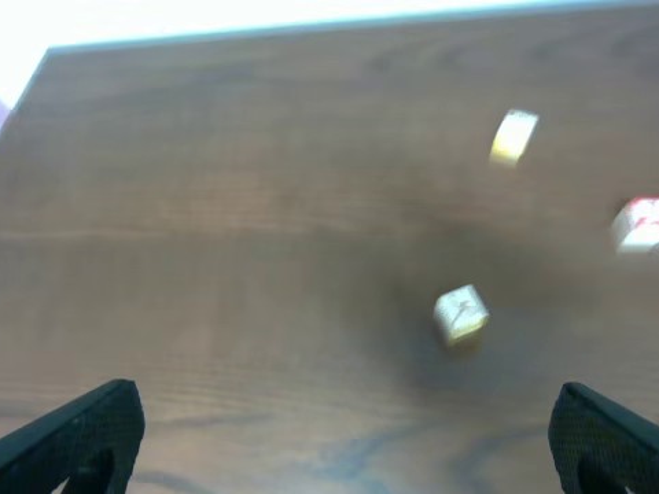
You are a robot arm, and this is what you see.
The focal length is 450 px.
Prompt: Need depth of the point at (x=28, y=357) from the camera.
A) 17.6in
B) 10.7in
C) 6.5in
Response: A

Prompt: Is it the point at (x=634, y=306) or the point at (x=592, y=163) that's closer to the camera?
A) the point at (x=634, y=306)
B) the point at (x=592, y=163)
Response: A

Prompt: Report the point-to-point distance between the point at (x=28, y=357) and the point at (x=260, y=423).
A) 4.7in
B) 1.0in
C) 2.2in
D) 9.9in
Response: D

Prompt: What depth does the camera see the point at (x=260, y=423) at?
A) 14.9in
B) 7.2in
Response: A

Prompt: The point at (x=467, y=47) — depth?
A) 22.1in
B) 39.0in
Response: A

